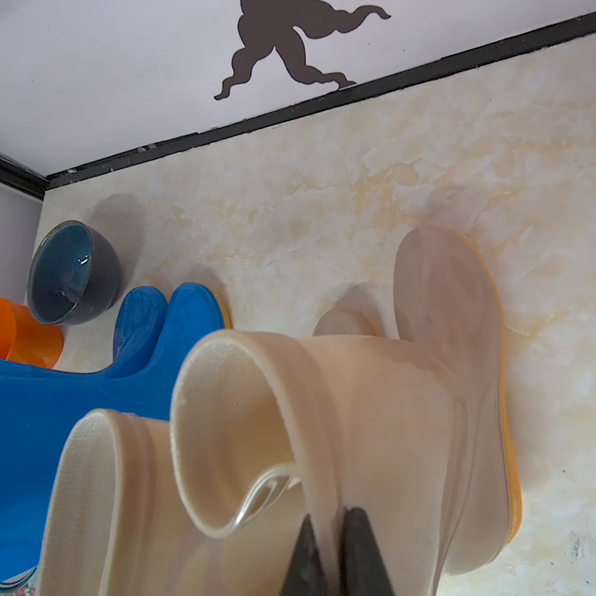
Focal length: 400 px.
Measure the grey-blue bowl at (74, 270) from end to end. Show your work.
Physical size ~ 13.8 cm
Opposite edges: (74, 220), (74, 324)
Apparent size = 324 - 220 = 104 px
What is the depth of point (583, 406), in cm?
32.8
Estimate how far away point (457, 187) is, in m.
0.408
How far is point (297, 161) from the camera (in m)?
0.499
